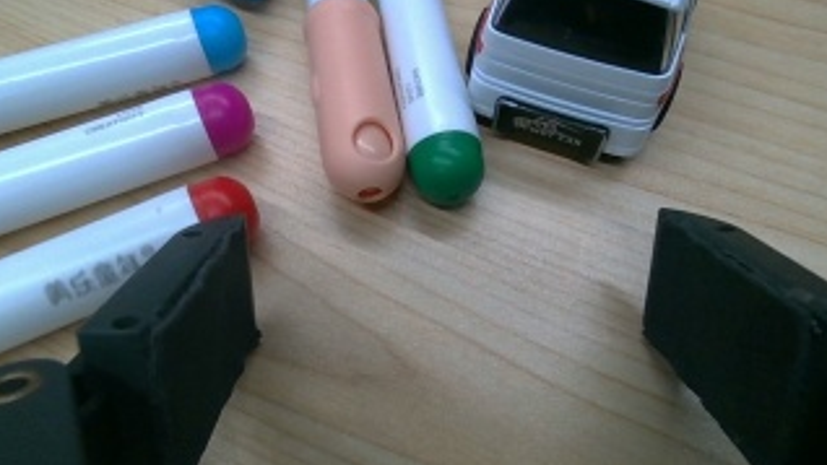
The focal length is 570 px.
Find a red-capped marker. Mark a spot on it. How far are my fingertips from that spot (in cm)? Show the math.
Where the fingertips would meet: at (446, 238), depth ≈ 11.2 cm
Red-capped marker: at (48, 284), depth ≈ 10.1 cm
Forward = object depth − fingertip depth = 10.1 − 11.2 = -1.1 cm
Right of the fingertips ≈ -7.3 cm
Down from the fingertips ≈ 0.8 cm
Straight-line distance = √(forward² + right² + down²) = √((-1.1)² + (-7.3)² + 0.8²) = 7.4 cm
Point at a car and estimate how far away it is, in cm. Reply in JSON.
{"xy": [591, 3], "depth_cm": 10.5}
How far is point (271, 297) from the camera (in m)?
0.11
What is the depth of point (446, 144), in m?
0.11
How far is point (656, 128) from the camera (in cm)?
12.9
